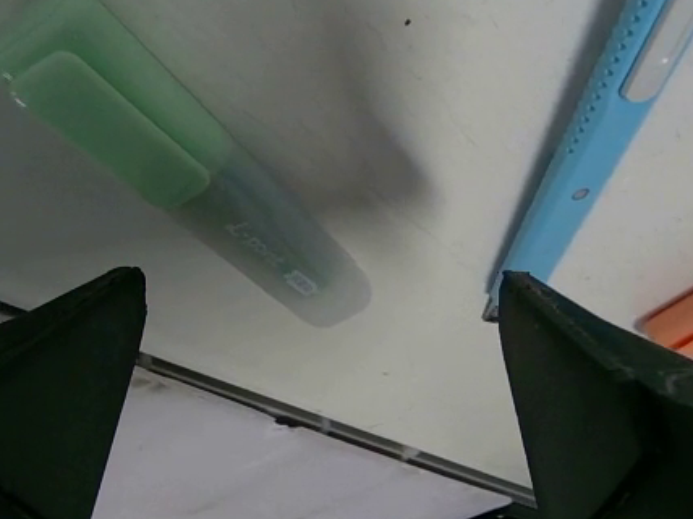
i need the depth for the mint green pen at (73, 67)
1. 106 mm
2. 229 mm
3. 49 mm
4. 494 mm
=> 1
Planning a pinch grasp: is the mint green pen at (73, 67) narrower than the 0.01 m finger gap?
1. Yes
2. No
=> 2
